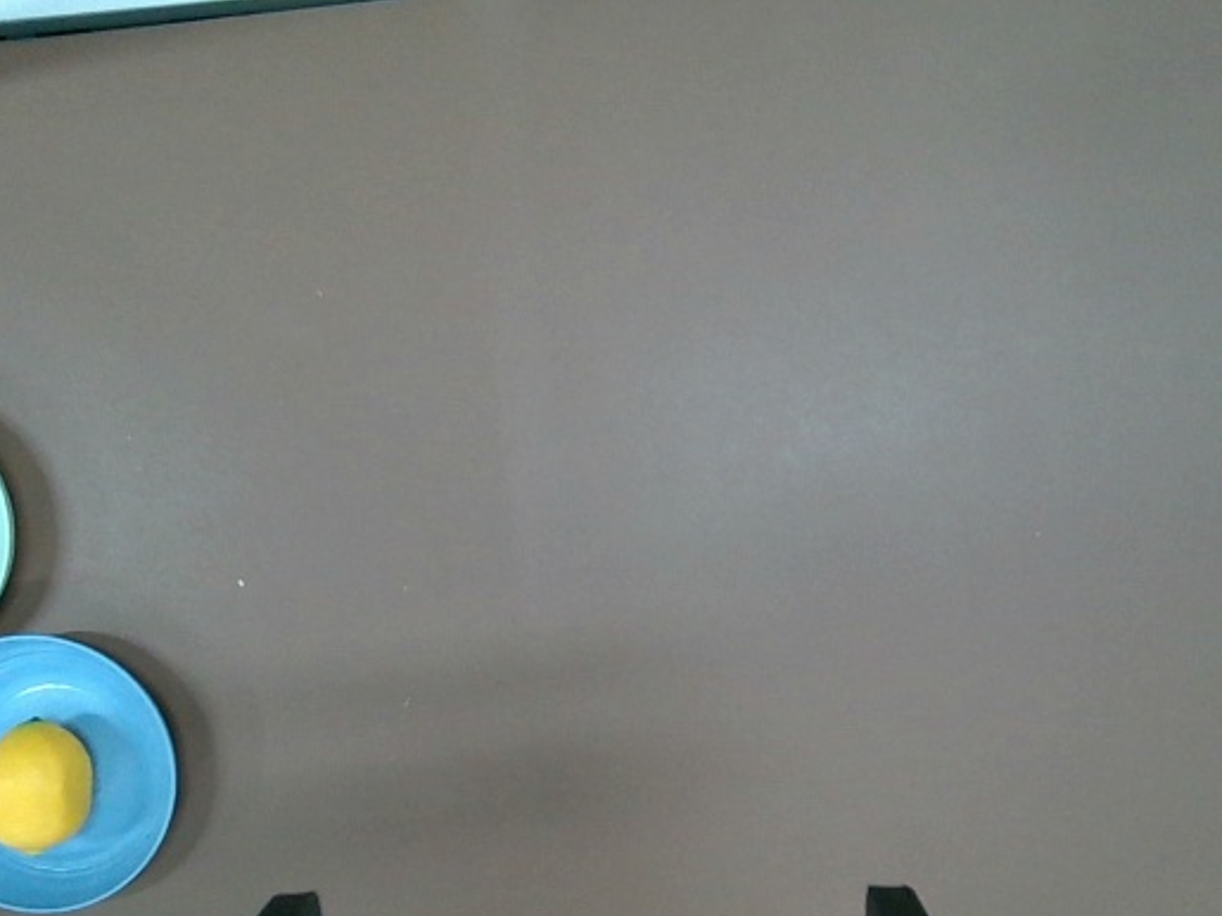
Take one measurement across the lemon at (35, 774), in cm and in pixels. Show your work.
True span ≈ 8.8 cm
Opposite edges: (35, 722), (35, 853)
Span in the image = 853 - 722 = 131 px
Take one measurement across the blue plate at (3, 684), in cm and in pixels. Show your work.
True span ≈ 19.8 cm
Opposite edges: (36, 637), (36, 912)
Span in the image = 912 - 637 = 275 px
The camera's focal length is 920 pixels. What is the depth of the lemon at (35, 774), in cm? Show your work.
Depth = focal length * true span / span in the image = 920 * 8.8 / 131 = 61.8 cm
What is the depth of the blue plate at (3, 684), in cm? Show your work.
Depth = focal length * true span / span in the image = 920 * 19.8 / 275 = 66.2 cm
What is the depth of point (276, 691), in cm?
65.9
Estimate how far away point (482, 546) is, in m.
0.648
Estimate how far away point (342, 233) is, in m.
0.633
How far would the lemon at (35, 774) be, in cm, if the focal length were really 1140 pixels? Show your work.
Depth = focal length * true span / span in the image = 1140 * 8.8 / 131 = 76.6 cm
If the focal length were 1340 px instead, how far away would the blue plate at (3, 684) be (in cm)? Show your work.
Depth = focal length * true span / span in the image = 1340 * 19.8 / 275 = 96.5 cm
